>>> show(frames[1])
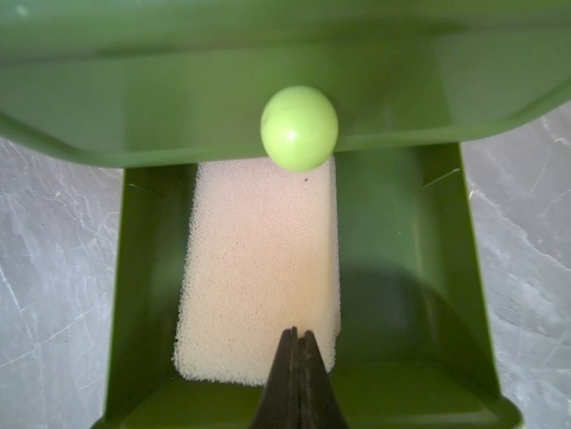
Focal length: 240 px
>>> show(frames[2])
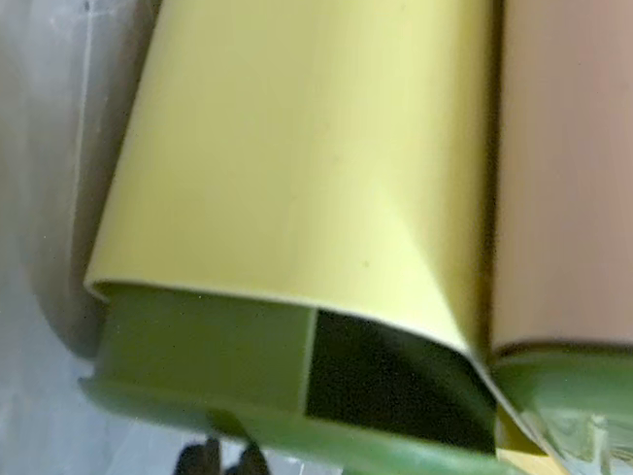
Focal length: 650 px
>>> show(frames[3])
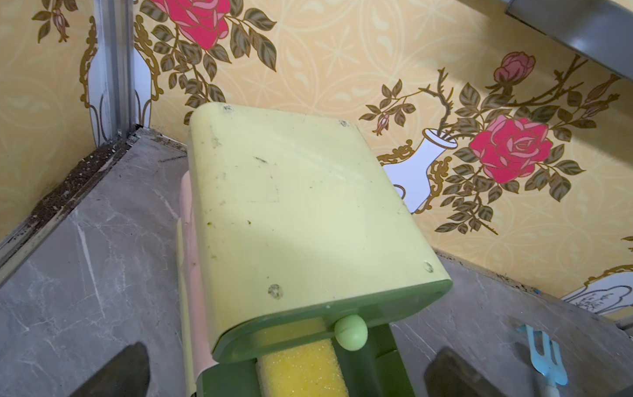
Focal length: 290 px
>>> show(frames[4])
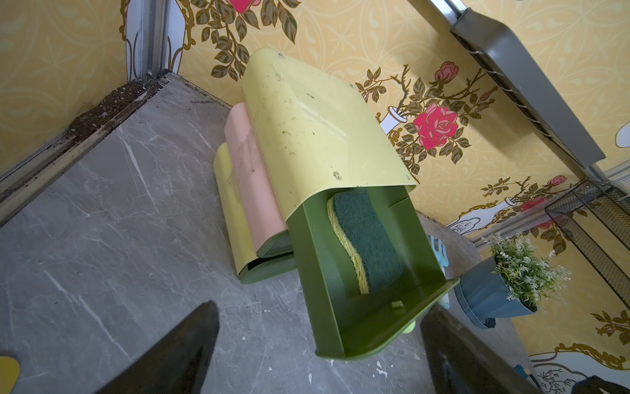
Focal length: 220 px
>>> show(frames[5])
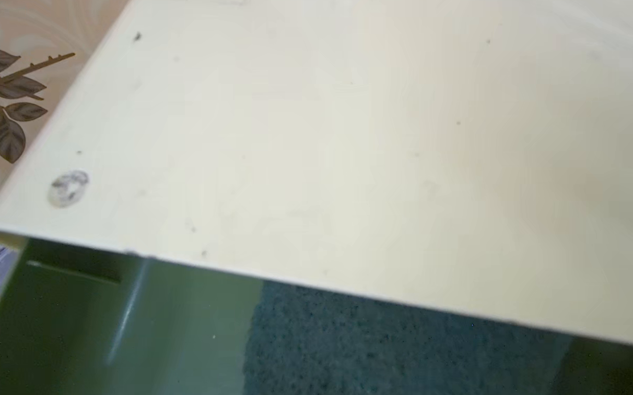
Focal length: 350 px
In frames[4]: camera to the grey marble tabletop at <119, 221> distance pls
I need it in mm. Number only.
284
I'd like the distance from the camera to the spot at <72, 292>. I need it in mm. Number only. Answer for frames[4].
229
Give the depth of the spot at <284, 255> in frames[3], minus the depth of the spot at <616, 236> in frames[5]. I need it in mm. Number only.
129
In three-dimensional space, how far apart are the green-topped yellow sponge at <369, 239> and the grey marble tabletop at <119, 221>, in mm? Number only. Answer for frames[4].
320
